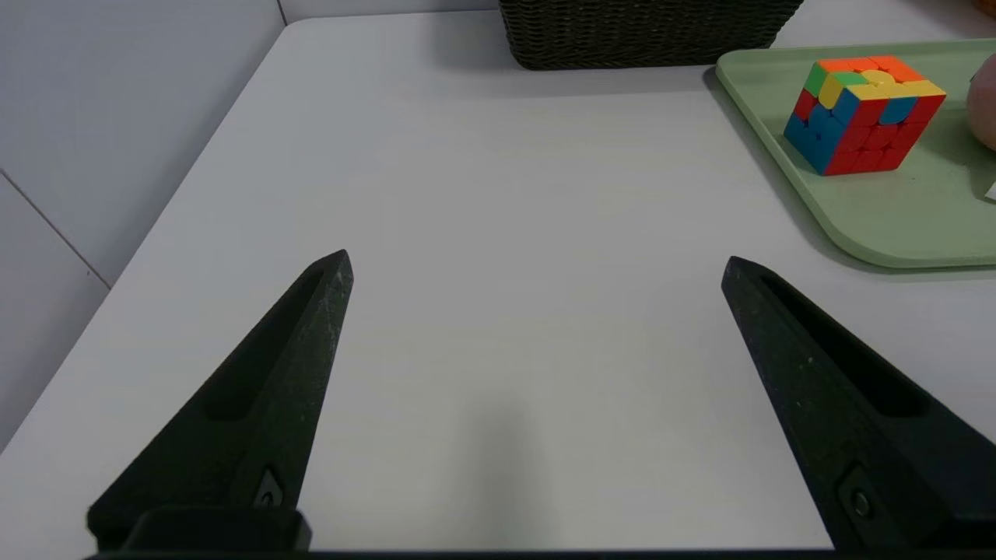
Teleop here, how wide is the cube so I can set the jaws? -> 0.080 metres.
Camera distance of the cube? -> 0.302 metres.
